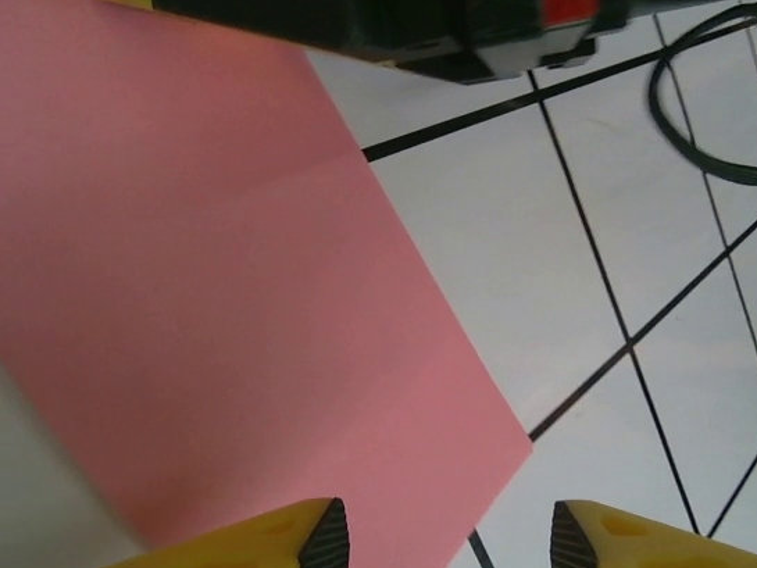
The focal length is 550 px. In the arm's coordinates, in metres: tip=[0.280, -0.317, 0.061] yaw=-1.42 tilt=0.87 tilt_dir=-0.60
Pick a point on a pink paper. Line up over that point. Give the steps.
Pink paper: pixel (232, 335)
Spot straight below the gripper: (317, 486)
Offset right in the image ≈ -0.022 m
Offset up in the image ≈ 0.036 m
Image right, in the arm's axes = (cos(yaw), sin(yaw)) = (cos(-1.42), sin(-1.42)) = (0.150, -0.989)
Image up, in the arm's axes = (-sin(yaw), cos(yaw)) = (0.989, 0.150)
Move = offset right * image right + offset up * image up = -0.022 * (0.150, -0.989) + 0.036 * (0.989, 0.150) = (0.032, 0.027) m
Target = tip + move = (0.280, -0.317) + (0.032, 0.027) = (0.312, -0.290) m
Length of the move = sqrt(0.032^2 + 0.027^2) = 0.042 m
Lined up before the move (within 0.02 m)? 0.042 >= 0.02, so no
